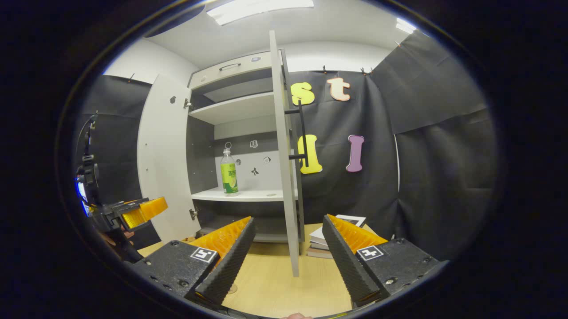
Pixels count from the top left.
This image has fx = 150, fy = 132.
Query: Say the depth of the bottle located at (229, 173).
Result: The distance between the camera and the bottle located at (229, 173) comes out to 54.3 centimeters.
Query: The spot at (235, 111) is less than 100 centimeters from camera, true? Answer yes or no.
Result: Yes.
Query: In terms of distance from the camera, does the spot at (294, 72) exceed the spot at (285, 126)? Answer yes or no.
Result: Yes.
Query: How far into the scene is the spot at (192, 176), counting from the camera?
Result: The spot at (192, 176) lies at roughly 58.7 centimeters from the camera.
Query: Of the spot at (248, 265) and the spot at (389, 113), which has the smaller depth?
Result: Depth-wise, of the spot at (248, 265) and the spot at (389, 113), the nearer is the spot at (248, 265).
